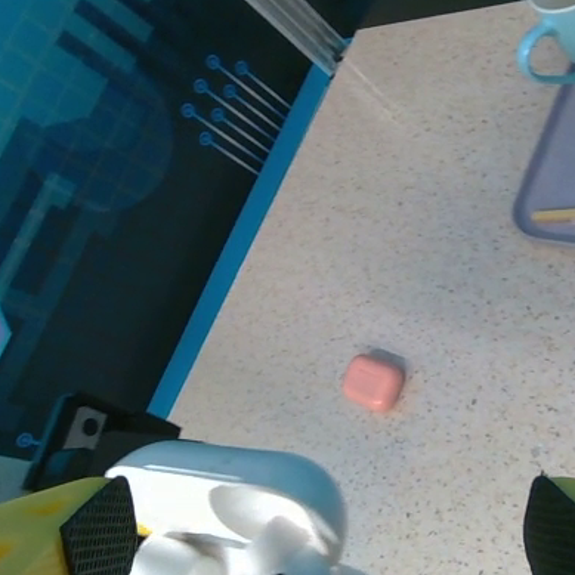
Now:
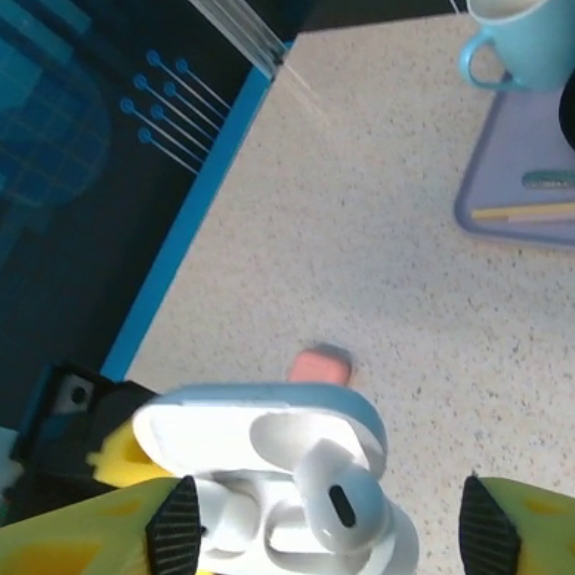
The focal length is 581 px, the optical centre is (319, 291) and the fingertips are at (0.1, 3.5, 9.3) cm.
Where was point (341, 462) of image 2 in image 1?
[295, 544]
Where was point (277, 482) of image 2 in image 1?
[241, 551]
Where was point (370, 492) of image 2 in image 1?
out of view
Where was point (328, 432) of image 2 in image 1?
[283, 510]
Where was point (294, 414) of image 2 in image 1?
[247, 489]
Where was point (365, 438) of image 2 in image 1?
[317, 524]
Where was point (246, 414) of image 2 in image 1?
[201, 485]
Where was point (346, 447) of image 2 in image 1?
[303, 526]
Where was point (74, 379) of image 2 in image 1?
[86, 411]
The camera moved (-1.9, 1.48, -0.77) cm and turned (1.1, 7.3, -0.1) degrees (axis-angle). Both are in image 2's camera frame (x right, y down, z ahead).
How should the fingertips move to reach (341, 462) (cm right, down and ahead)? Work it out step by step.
Same point in image 1: (295, 544)
Lens distortion: small
Corrected for the turn = (295, 544) rotated by (-1.1, -7.3, 0.1) degrees = (219, 561)
Parallax in x = 219 − 341 = -122 px
Pixels from centre = 219 − 319 = -100 px
Depth = (focal length × move right − pixels from centre × move ahead) ÷ parallax = (581 × (-1.9) − (-100) × (-0.77)) ÷ (-122) = (-1103.9 − 77) ÷ (-122) = -1180.9 ÷ (-122) = 9.7 cm
Right of the camera = (x − centre x) × depth ÷ focal length = (341 − 319) × 9.7 ÷ 581 = 0.4 cm
Down from the camera = (y − centre y) × depth ÷ focal length = (462 − 291) × 9.7 ÷ 581 = 2.9 cm
Offset = (right, down, depth) − fingertips = (0.4, 2.9, 9.7) − (0.1, 3.5, 9.3) = (0.3, -0.6, 0.4) cm
If I closed now, would that point be between the fingertips? maybe
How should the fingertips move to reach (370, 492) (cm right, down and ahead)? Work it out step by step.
Same point in image 1: out of view, so can't triangulate
Depth ≈ 10.0 cm
Right of the camera = (x − centre x) × depth ÷ focal length = (370 − 319) × 10.0 ÷ 581 = 0.9 cm
Down from the camera = (y − centre y) × depth ÷ focal length = (492 − 291) × 10.0 ÷ 581 = 3.5 cm
Offset = (right, down, depth) − fingertips = (0.9, 3.5, 10.0) − (0.1, 3.5, 9.3) = (0.8, 0.0, 0.7) cm
If I closed now, would that point be between the fingertips? maybe
